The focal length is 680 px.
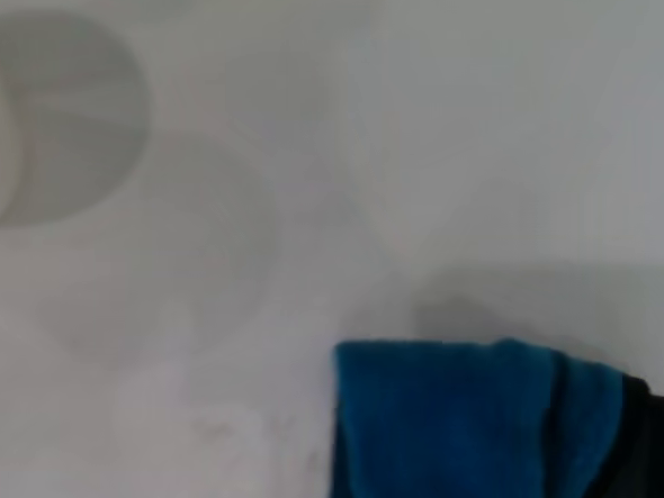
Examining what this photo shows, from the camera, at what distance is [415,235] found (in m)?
0.229

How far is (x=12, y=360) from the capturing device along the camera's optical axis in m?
0.202

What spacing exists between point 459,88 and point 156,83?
0.347 ft

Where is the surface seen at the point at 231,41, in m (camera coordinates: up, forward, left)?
(0.073, 0.239, 0.035)

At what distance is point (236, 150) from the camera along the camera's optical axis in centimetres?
22.8

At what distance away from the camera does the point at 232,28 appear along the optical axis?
0.240 meters

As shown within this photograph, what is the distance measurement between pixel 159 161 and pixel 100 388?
2.89 inches

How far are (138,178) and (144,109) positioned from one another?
24mm

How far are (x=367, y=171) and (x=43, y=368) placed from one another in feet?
0.388

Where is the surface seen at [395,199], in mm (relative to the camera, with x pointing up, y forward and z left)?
(17, 232, -22)

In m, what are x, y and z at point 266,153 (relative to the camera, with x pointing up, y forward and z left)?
(0.032, 0.229, 0.022)

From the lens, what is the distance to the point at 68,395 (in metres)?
0.201

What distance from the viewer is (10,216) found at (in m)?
0.212

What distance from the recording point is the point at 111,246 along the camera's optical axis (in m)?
0.213

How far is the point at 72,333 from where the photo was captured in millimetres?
206

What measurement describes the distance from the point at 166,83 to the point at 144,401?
0.105m

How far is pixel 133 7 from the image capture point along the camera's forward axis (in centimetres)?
23.3
